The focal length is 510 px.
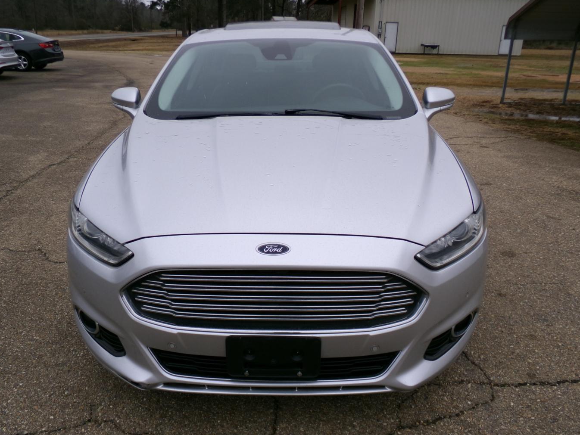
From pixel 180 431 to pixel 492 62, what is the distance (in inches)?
1120

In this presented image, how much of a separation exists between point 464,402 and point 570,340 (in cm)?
85

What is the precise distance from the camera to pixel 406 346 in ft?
6.10

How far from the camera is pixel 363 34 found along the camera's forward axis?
155 inches

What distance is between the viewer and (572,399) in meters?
2.23

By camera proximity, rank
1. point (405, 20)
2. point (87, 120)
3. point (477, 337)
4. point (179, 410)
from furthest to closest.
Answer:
point (405, 20), point (87, 120), point (477, 337), point (179, 410)

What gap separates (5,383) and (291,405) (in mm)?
1298

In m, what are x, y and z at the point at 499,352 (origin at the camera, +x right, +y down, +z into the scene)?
(1.05, 0.68, 2.56)

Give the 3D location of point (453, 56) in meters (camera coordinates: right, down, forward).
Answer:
(10.08, -9.92, 31.58)

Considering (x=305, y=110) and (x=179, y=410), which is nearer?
(x=179, y=410)

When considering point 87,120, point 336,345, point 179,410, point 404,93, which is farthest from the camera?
point 87,120

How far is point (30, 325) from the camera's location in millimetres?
2751

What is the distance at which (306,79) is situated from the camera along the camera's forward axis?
10.7 ft

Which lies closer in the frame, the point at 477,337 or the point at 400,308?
the point at 400,308

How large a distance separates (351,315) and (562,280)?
2.13m

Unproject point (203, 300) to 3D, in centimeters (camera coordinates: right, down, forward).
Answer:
(-31, 30, 180)

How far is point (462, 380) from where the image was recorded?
7.70 feet

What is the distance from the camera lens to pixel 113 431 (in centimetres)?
204

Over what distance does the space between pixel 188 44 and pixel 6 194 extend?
2.54m

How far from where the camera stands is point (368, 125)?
2812mm

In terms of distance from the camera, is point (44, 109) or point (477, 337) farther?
point (44, 109)

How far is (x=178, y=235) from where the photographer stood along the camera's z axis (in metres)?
1.87

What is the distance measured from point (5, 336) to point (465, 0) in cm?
3486
